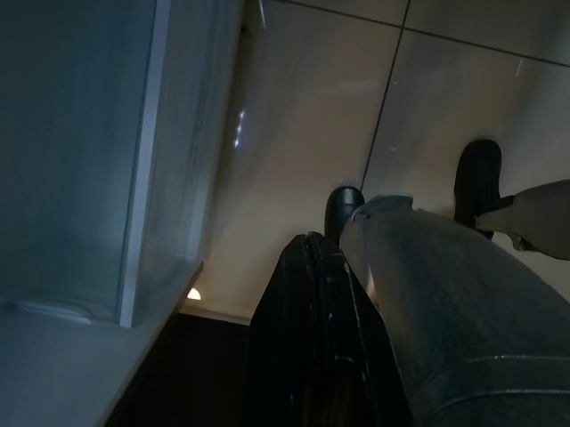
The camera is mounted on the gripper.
Compare the depth of point (338, 263) and point (193, 271); which is closer to the camera?
Answer: point (338, 263)
Is it more than 2.8 cm from the camera to point (326, 399)?
Answer: yes
Please determine whether point (362, 101) is closer to the camera than point (157, 137).
Answer: no
Which is closest to the camera between point (492, 338) and point (382, 182)?
Answer: point (492, 338)
What distance separates point (362, 101) from point (382, 182)?
Answer: 14.3 cm
